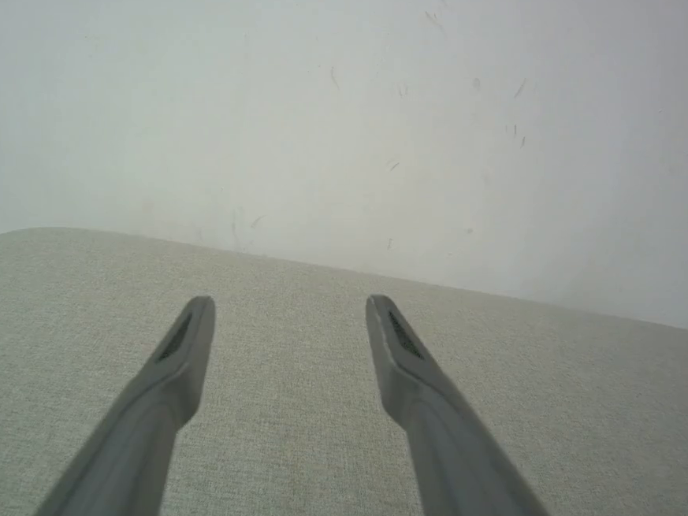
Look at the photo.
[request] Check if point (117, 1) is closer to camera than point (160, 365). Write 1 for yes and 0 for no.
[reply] 0
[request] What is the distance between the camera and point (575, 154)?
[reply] 63.0 cm
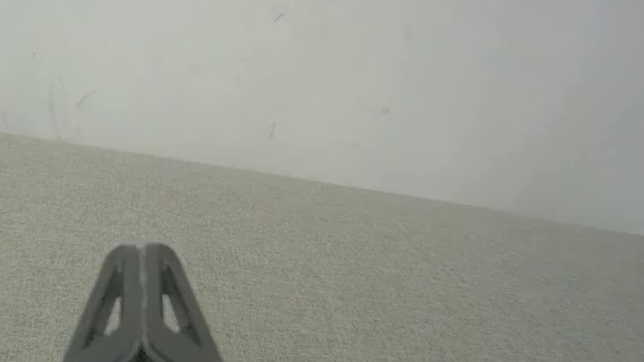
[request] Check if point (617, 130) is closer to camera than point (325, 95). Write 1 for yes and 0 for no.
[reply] 0
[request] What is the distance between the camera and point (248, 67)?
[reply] 64.6 cm
